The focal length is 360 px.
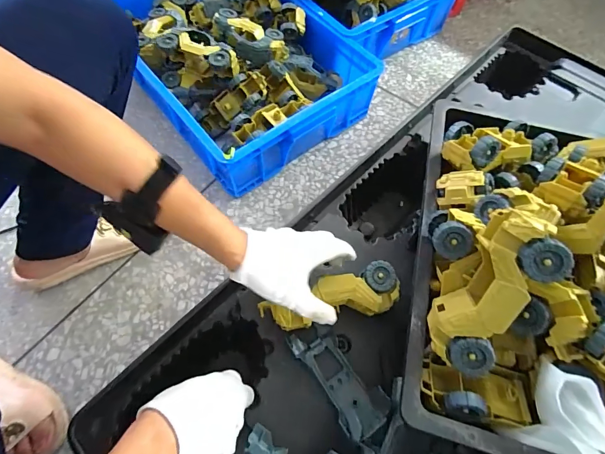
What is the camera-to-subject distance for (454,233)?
37.4 cm

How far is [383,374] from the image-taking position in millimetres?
455

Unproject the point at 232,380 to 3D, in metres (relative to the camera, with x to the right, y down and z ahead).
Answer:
(-0.079, 0.172, 0.421)

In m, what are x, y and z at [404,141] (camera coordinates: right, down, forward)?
(0.185, -0.158, 0.641)

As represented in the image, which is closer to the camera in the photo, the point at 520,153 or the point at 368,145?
the point at 520,153

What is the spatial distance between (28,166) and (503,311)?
53.2 centimetres

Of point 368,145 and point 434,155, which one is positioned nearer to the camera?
point 434,155

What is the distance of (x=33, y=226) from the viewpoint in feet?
1.654

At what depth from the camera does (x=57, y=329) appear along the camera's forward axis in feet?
1.896

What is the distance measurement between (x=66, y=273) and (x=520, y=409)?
0.652 meters

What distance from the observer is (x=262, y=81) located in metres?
0.643

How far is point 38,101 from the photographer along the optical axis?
0.266 meters

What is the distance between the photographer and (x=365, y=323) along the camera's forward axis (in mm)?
482

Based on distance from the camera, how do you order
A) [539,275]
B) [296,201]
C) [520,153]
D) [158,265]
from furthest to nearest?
[296,201]
[158,265]
[520,153]
[539,275]

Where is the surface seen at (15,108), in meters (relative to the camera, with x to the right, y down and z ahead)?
(-0.217, -0.090, 0.258)

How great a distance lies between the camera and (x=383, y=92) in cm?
81.4

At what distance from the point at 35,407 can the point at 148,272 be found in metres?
0.230

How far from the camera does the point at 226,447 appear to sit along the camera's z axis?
1.244ft

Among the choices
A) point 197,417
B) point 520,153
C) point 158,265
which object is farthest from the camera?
point 158,265

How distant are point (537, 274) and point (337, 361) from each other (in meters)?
0.252

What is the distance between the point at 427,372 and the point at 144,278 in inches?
18.50

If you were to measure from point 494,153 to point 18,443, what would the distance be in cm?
72.2

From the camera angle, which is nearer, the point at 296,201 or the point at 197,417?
the point at 197,417
